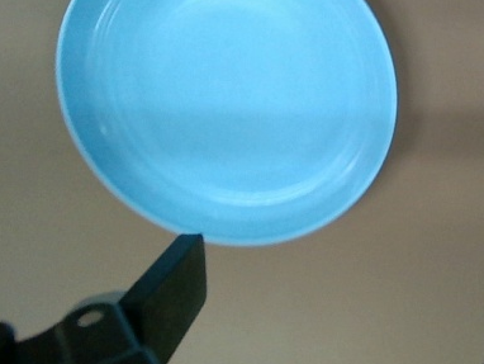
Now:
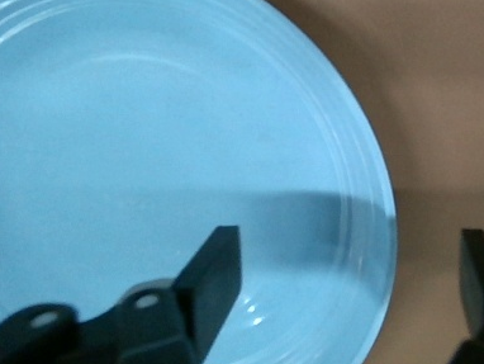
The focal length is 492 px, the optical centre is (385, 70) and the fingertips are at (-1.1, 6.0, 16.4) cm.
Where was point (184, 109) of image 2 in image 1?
[266, 29]
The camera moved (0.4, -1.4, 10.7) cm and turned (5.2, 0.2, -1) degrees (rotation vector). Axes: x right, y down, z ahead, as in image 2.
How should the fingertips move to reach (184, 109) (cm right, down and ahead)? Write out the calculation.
Same point in image 1: (266, 29)
Lens distortion: small
With the camera's turn undone = (266, 29) rotated by (-5.2, -0.2, 1) degrees = (265, 72)
Parallax in x = 265 - 184 = 81 px
Pixels from centre = 265 - 385 = -120 px
Depth = (focal length * move right - pixels from centre * move ahead) / parallax = (492 * 0.4 - (-120) * 10.7) / 81 = (196.8 - (-1284)) / 81 = 1480.8 / 81 = 18.3 cm
Right of the camera = (x - centre x) * depth / focal length = (184 - 385) * 18.3 / 492 = -7.5 cm
Down from the camera = (y - centre y) * depth / focal length = (109 - 70) * 18.3 / 492 = 1.5 cm
From the fingertips = (right, down, depth) - fingertips = (-7.5, 1.5, 18.3) - (-1.1, 6.0, 16.4) = (-6.4, -4.5, 1.9) cm
Between the fingers? no
